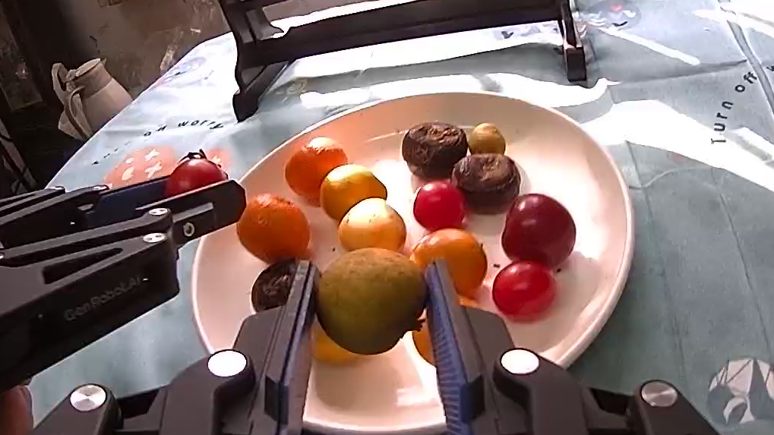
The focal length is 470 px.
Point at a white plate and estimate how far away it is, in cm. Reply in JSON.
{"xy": [386, 396], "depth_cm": 19.8}
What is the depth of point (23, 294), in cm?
8.6
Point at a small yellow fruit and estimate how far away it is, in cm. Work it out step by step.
Position in the image: (369, 225)
Edges: (339, 224), (405, 224)
Apparent span = 405 - 339 = 66 px
Actual span: about 3.6 cm
Depth = focal length * actual span / apparent span = 470 * 3.6 / 66 = 25.6 cm
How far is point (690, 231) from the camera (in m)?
0.209
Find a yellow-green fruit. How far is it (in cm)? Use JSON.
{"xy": [373, 293], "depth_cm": 10.7}
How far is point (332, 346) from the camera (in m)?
0.203
